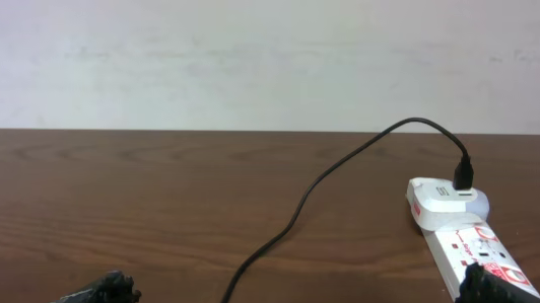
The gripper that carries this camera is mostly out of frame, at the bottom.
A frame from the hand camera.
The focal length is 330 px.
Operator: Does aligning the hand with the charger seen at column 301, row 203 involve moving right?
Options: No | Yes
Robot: Yes
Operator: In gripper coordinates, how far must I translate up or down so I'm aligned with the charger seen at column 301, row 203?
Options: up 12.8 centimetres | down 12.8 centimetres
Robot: down 12.8 centimetres
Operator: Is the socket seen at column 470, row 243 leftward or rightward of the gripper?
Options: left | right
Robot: right
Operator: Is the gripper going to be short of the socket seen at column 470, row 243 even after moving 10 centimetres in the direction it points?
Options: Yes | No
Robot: Yes
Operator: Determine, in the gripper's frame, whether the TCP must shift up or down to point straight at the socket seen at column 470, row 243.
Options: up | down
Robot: down
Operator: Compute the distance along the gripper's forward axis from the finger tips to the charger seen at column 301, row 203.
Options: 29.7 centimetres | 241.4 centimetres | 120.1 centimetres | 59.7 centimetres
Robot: 29.7 centimetres
